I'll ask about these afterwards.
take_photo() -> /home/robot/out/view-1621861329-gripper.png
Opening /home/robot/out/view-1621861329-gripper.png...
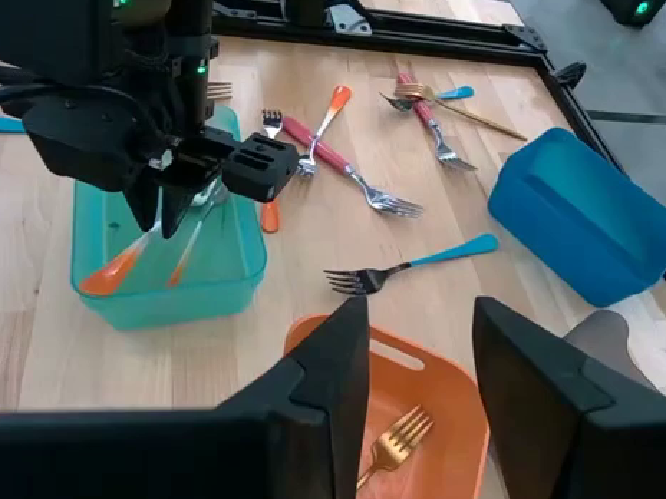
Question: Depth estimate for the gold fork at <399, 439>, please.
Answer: 14 inches

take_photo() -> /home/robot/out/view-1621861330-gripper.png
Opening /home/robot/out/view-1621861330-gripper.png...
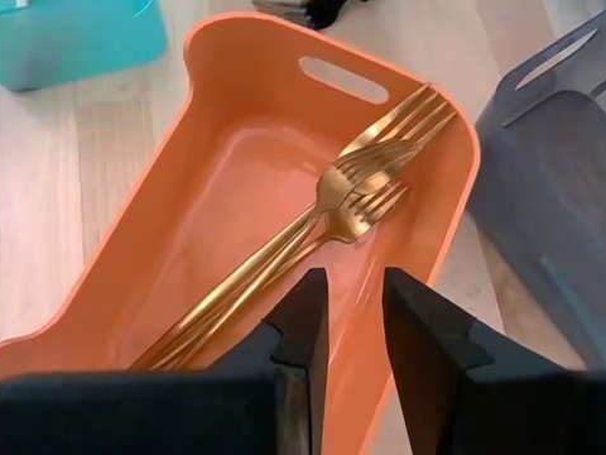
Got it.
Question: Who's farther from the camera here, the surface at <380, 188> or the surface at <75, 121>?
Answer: the surface at <75, 121>

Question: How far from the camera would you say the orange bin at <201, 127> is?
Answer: 9 inches

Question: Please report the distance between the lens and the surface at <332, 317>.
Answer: 9 inches

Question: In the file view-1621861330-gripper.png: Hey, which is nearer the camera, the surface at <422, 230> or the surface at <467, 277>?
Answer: the surface at <422, 230>

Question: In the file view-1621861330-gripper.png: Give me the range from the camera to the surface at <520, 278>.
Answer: 9 inches

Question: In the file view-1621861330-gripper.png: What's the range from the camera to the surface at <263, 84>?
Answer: 9 inches

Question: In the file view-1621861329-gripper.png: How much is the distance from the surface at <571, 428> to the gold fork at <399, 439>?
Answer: 12 inches

